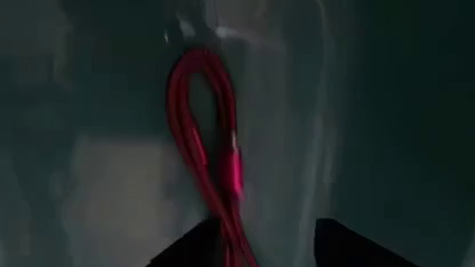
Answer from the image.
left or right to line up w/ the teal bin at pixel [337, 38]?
right
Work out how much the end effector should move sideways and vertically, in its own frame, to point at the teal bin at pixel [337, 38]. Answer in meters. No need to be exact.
0.03 m to the right, 0.06 m up
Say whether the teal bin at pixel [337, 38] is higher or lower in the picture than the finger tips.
higher
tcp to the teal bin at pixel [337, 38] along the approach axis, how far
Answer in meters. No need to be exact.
0.06 m
